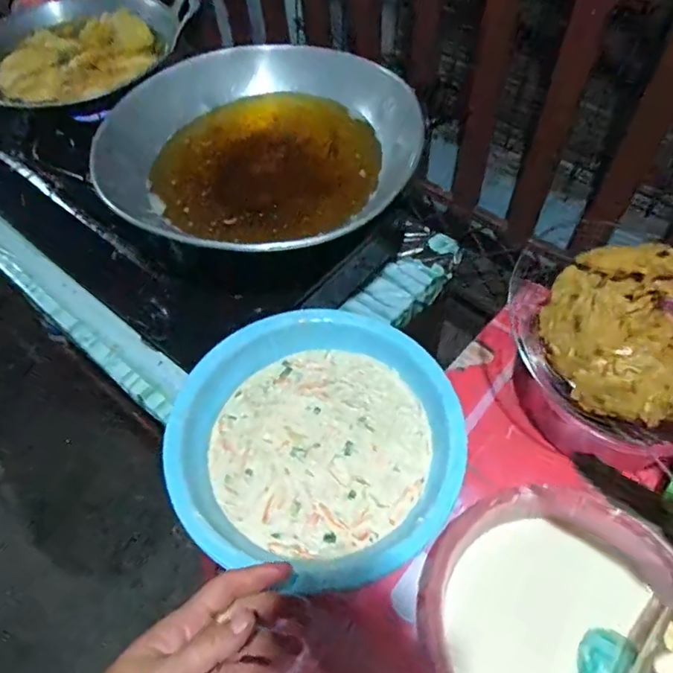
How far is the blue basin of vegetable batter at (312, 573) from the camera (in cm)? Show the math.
Edges: (162, 452), (468, 452)
Actual size: about 30.9 cm
Size in pixels = 468 - 162 = 306 px
Focal length: about 520 px
Distance = focal length * actual size / size in pixels = 520 * 30.9 / 306 = 52.5 cm
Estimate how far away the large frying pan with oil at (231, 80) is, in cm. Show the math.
Edges: (90, 147), (423, 147)
Actual size: about 40.1 cm
Size in pixels = 423 - 90 = 333 px
Distance = focal length * actual size / size in pixels = 520 * 40.1 / 333 = 62.6 cm
